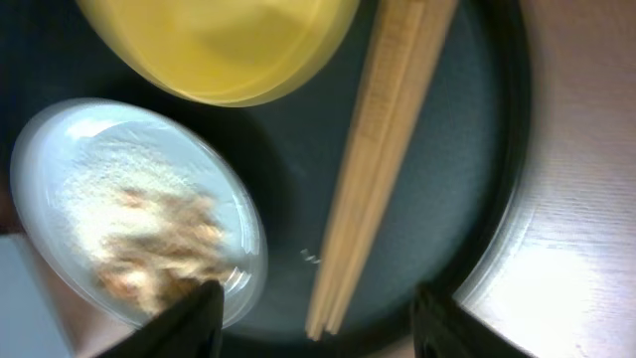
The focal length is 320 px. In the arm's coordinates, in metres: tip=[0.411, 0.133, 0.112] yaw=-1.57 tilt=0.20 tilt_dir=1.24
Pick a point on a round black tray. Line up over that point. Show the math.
Round black tray: at (276, 138)
Where the gripper would land: (351, 171)
Gap right in the picture: about -0.048 m
Gap up in the picture: about 0.016 m
Picture right, in the arm's axes = (cos(yaw), sin(yaw)) = (cos(-1.57), sin(-1.57)) = (0.001, -1.000)
Picture up, in the arm's axes = (-sin(yaw), cos(yaw)) = (1.000, 0.001)
Move = gap right * picture right + gap up * picture up = -0.048 * (0.001, -1.000) + 0.016 * (1.000, 0.001) = (0.016, 0.048) m
Goal = tip + move = (0.411, 0.133) + (0.016, 0.048) = (0.427, 0.181) m
Length of the move = sqrt(0.016^2 + 0.048^2) = 0.051 m
Lined up already (within 0.02 m)? 0.051 >= 0.02, so no
